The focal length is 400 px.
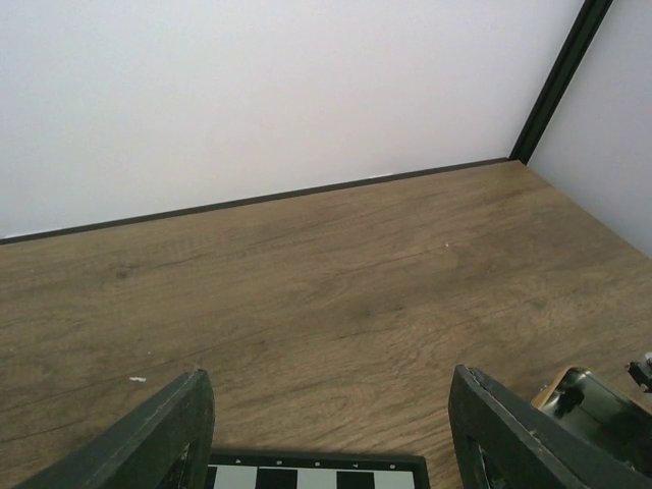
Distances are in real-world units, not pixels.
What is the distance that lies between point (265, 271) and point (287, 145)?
0.21m

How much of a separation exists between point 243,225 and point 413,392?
0.31 metres

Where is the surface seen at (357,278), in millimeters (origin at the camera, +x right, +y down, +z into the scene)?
(34, 39, 510)

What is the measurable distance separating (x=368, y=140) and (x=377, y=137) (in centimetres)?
1.7

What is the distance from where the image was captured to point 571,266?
574mm

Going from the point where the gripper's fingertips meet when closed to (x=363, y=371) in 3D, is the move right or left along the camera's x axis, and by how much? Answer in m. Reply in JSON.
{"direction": "right", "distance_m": 0.034}

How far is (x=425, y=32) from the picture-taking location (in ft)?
1.87

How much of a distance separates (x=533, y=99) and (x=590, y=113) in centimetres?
10.4

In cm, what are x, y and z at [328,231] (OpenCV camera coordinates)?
(-0.2, -2.3, 57.0)

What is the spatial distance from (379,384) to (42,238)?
0.45 meters

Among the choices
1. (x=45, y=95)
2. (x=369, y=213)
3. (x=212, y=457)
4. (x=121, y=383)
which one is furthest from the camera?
(x=369, y=213)

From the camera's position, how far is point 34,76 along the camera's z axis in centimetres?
41.3

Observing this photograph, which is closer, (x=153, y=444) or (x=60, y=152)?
(x=153, y=444)

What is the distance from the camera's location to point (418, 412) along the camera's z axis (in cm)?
38.8

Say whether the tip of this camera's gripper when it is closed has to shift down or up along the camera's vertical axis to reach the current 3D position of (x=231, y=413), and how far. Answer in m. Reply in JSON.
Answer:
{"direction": "down", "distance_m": 0.118}

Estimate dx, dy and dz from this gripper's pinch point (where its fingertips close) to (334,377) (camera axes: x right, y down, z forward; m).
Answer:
(0.004, 0.097, 0.311)

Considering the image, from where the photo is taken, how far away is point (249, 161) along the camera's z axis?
589 mm

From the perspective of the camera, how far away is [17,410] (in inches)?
13.69

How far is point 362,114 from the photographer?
61.9 cm

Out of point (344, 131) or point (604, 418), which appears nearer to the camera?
point (604, 418)

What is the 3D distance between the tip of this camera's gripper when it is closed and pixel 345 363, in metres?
0.34

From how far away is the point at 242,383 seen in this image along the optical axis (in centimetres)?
39.0

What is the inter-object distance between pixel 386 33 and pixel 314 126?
0.16m

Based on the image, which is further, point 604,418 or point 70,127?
point 70,127

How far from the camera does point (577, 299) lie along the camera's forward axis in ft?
1.73

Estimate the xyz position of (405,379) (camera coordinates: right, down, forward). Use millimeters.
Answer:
(79, 136, 413)

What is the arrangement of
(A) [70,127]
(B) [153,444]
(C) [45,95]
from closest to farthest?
(B) [153,444]
(C) [45,95]
(A) [70,127]
